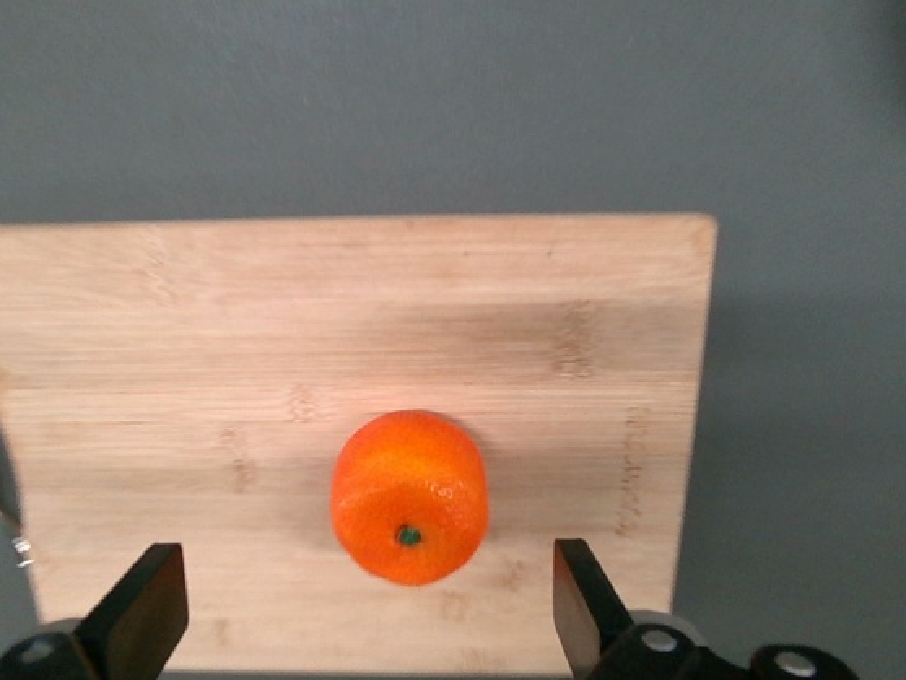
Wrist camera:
Input: Give a pixel on an orange, and its distance along the optical axis in inches.
Output: (x=410, y=496), 10 inches
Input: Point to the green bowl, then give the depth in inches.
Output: not in the image
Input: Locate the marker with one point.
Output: marker not visible
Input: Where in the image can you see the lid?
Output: not in frame
